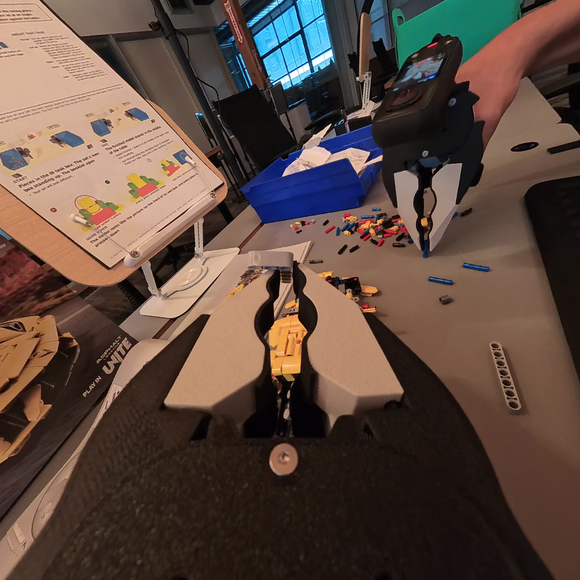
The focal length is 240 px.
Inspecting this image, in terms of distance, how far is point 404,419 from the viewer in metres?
0.061

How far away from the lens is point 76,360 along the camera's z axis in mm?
341

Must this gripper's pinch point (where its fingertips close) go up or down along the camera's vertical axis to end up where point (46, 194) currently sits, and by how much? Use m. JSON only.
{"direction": "up", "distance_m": 0.117}

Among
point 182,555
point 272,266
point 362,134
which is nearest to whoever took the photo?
point 182,555

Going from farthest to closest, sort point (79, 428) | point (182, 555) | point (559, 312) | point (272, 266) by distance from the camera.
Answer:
1. point (79, 428)
2. point (559, 312)
3. point (272, 266)
4. point (182, 555)

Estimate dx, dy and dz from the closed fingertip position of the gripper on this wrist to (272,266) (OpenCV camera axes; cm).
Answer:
(-0.9, 0.3, -2.9)

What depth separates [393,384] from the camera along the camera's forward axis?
0.069 m

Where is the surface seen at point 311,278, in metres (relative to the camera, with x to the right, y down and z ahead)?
(0.011, -0.006, 0.117)

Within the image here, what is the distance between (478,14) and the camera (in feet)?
2.862

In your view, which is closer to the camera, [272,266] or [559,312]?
[272,266]

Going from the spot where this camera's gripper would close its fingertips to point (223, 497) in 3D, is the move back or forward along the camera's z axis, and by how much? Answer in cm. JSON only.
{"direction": "back", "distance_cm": 10.8}

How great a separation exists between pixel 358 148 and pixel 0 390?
750 millimetres

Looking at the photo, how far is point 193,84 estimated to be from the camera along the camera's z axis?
656mm

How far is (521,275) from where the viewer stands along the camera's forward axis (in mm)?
243

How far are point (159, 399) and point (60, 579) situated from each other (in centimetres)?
3.2

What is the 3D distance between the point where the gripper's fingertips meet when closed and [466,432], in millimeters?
114

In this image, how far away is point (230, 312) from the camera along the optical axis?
9.5 cm

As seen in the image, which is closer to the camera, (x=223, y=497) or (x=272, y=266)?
(x=223, y=497)

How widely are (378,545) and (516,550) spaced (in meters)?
0.024

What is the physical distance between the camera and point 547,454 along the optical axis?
0.148m

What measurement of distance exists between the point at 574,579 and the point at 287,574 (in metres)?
0.182

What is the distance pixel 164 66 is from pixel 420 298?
18.214 ft

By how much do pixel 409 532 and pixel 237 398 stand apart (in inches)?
1.73

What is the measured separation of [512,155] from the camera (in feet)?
1.356

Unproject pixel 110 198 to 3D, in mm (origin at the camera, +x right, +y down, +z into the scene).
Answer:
(-281, -144, 382)

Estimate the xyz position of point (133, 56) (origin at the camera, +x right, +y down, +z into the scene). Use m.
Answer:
(-2.270, -3.390, 3.526)
